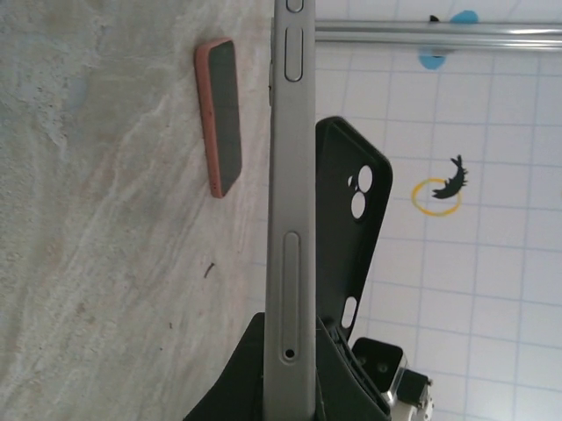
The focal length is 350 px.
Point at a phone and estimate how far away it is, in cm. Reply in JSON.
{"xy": [215, 56], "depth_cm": 29.9}
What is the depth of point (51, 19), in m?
0.151
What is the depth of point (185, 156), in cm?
29.2
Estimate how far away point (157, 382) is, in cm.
28.8
